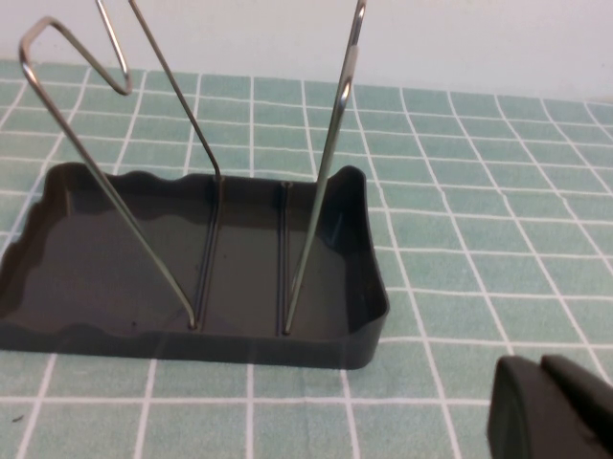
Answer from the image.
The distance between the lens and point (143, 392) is 33.6 centimeters.
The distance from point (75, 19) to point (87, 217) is 27.8 centimeters.
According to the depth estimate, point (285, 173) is 52.8 centimeters from the camera.
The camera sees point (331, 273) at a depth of 43.1 centimeters.
